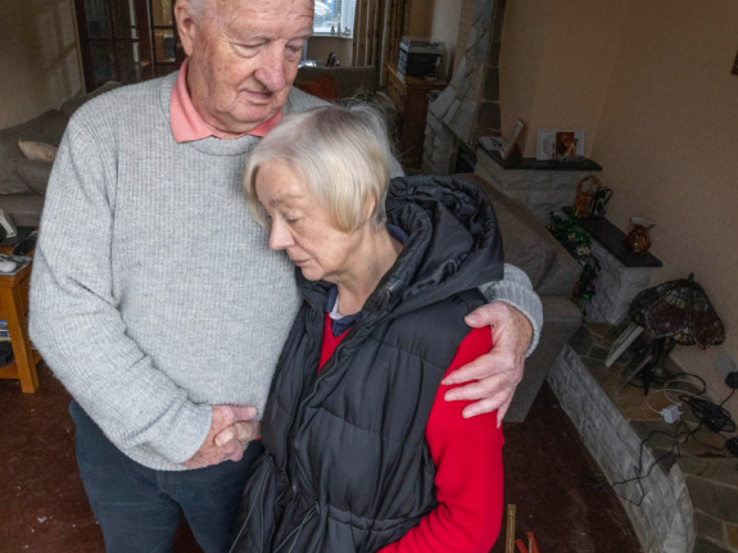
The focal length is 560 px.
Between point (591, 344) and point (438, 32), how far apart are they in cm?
483

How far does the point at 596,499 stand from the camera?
219 cm

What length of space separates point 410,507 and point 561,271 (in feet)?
4.83

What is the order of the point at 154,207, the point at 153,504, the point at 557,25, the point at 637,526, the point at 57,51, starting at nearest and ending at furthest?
the point at 154,207 < the point at 153,504 < the point at 637,526 < the point at 557,25 < the point at 57,51

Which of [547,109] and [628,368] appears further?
[547,109]

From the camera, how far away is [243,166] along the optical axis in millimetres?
856

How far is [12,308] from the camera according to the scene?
2.13 m

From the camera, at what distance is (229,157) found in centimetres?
85

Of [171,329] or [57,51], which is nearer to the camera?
[171,329]

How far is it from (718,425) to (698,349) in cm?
35

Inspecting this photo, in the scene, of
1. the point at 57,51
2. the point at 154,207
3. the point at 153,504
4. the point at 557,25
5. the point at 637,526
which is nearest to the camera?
the point at 154,207

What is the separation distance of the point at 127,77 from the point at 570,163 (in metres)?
3.73

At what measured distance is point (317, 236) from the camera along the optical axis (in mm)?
803

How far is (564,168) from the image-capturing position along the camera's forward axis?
313 centimetres

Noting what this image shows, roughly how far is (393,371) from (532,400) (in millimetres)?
1759

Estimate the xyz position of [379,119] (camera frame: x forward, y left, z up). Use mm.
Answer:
(862, -12, 247)

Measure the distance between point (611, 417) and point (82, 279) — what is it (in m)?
2.07

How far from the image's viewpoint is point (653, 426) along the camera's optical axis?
2167 mm

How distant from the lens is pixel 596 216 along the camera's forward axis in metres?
3.07

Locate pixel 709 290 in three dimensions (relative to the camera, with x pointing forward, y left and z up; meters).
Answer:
(2.36, -1.32, -0.04)

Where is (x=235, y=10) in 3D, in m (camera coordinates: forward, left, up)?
(0.72, 0.18, 0.36)

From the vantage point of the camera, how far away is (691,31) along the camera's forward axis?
2.41 metres

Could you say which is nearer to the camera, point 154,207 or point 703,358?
point 154,207
